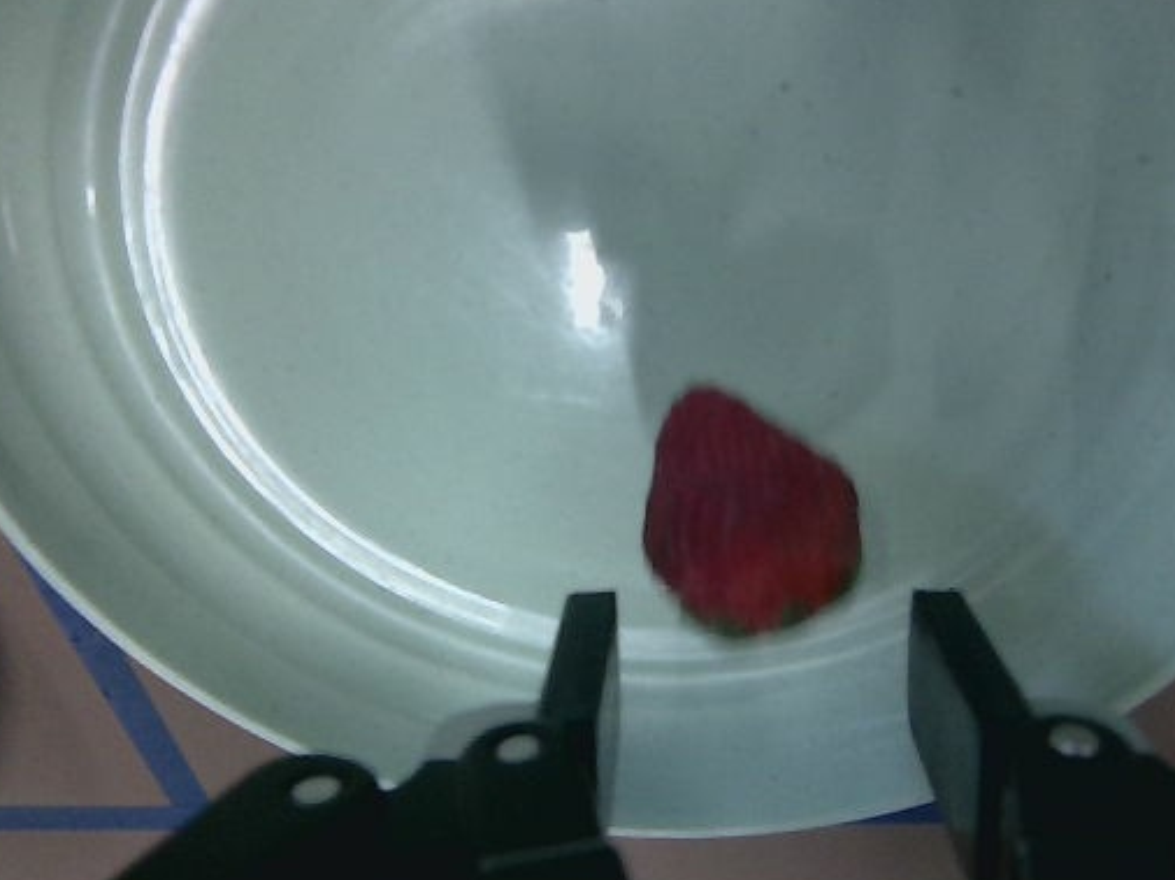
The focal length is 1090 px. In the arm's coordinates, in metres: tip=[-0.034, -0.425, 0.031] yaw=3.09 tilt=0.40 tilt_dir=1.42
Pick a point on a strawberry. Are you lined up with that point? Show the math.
Strawberry: at (751, 535)
Where the gripper would land: (767, 644)
Gap right in the picture ≈ -0.003 m
Gap up in the picture ≈ 0.020 m
Picture right, in the arm's axes = (cos(yaw), sin(yaw)) = (cos(3.09), sin(3.09)) = (-0.999, 0.052)
Picture up, in the arm's axes = (-sin(yaw), cos(yaw)) = (-0.052, -0.999)
Move = gap right × picture right + gap up × picture up = -0.003 × (-0.999, 0.052) + 0.020 × (-0.052, -0.999) = (0.002, -0.020) m
Target = tip + move = (-0.034, -0.425) + (0.002, -0.020) = (-0.032, -0.445) m
Distance to move = √(0.002² + (-0.020)²) = 0.02010 m
Lined up (within 0.02 m)? 0.02010 ≥ 0.02, so no
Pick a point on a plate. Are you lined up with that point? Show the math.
Plate: at (370, 168)
Where the gripper would land: (767, 644)
Gap right in the picture ≈ -0.055 m
Gap up in the picture ≈ 0.065 m
Picture right, in the arm's axes = (cos(yaw), sin(yaw)) = (cos(3.09), sin(3.09)) = (-0.999, 0.052)
Picture up, in the arm's axes = (-sin(yaw), cos(yaw)) = (-0.052, -0.999)
Move = gap right × picture right + gap up × picture up = -0.055 × (-0.999, 0.052) + 0.065 × (-0.052, -0.999) = (0.052, -0.068) m
Target = tip + move = (-0.034, -0.425) + (0.052, -0.068) = (0.018, -0.493) m
Distance to move = √(0.052² + (-0.068)²) = 0.086 m
Lined up (within 0.02 m)? 0.086 ≥ 0.02, so no
